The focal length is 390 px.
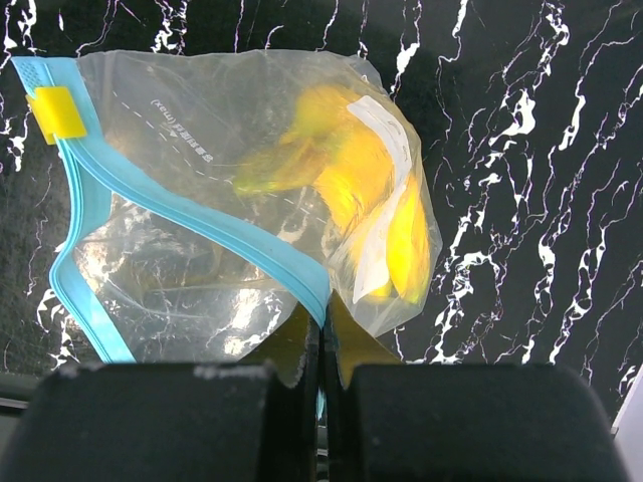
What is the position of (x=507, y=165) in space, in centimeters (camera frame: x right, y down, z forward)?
(17.2, -7.5, 36.8)

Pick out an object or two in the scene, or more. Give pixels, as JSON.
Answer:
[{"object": "clear zip-top bag", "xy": [230, 212]}]

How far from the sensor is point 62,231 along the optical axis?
31.7 centimetres

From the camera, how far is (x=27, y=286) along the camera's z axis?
12.68 inches

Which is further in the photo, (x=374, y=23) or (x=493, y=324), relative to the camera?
(x=493, y=324)

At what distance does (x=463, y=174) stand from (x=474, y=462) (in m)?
0.36

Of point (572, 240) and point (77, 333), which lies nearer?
point (77, 333)

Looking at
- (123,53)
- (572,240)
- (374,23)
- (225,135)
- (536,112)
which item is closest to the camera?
(225,135)

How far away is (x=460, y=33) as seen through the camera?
33.5 cm

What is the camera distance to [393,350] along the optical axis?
0.39 m

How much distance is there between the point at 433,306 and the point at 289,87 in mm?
259

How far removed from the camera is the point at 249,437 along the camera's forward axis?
3.3 cm

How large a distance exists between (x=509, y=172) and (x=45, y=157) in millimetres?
398

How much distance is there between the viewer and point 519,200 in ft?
1.24

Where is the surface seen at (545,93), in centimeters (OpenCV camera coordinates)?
(20.2, -14.0, 35.9)

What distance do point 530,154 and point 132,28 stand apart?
357 millimetres

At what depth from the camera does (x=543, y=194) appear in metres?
0.38

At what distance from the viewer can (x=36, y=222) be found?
1.025 feet
